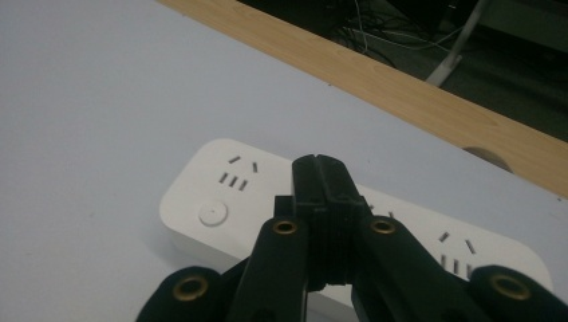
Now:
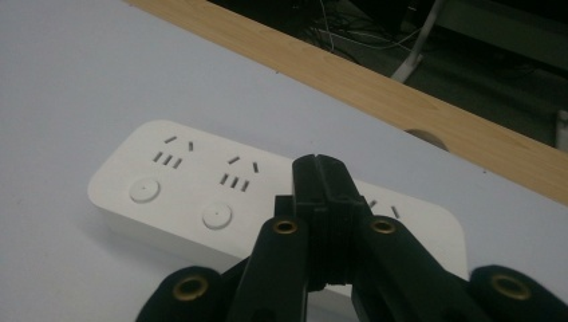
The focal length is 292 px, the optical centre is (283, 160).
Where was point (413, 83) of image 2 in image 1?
[452, 87]
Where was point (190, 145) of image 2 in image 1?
[254, 166]
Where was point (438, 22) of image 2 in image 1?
[482, 21]
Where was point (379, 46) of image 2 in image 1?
[415, 46]
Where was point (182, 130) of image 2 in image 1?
[245, 150]
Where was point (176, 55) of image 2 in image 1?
[228, 67]
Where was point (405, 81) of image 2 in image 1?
[443, 84]
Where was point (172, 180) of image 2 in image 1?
[239, 203]
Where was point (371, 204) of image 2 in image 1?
[443, 236]
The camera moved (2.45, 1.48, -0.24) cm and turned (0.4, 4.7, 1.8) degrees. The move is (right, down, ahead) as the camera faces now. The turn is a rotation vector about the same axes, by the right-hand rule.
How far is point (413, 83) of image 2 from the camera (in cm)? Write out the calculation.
Same point in image 1: (452, 87)
Lens distortion: small
Without the rotation = (452, 87) rotated by (-0.4, -4.7, -1.8) degrees = (419, 87)
Parallax in x = 419 − 413 = 6 px, too small to triangulate
Depth ≈ 149.1 cm
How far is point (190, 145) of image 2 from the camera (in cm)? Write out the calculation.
Same point in image 1: (254, 166)
Lens distortion: small
Without the rotation = (254, 166) rotated by (-0.4, -4.7, -1.8) degrees = (230, 169)
Parallax in x = 230 − 190 = 40 px
Pixels from centre = 230 − 283 = -53 px
Depth = (focal length × move right − pixels from centre × move ahead) / parallax = (292 × 2.45 − (-53) × (-0.24)) / 40 = (715.4 − 12.72) / 40 = 702.68 / 40 = 17.6 cm
